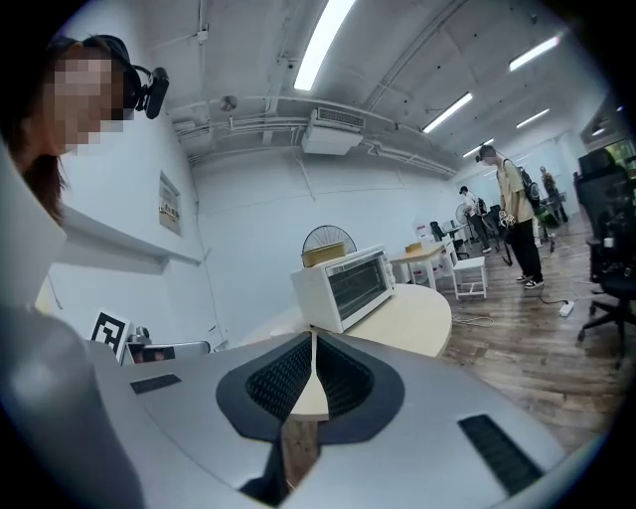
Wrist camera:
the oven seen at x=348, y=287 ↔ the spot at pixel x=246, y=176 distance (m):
2.33
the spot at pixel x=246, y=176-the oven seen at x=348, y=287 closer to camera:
oven seen at x=348, y=287
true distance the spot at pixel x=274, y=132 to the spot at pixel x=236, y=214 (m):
1.59
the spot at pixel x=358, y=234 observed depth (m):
2.53
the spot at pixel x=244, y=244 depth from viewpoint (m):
1.91
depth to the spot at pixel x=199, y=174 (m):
1.75
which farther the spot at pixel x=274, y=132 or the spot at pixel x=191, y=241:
spot at pixel x=274, y=132
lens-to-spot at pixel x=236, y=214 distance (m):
1.92
